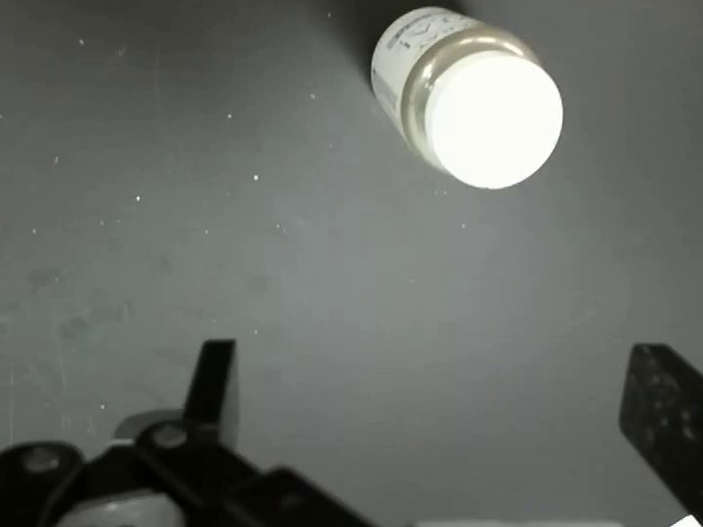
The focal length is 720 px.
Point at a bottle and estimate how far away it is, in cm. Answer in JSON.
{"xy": [465, 89], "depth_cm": 22.4}
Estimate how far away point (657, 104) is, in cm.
33.6
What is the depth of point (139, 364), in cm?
38.0
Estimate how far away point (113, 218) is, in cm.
34.4
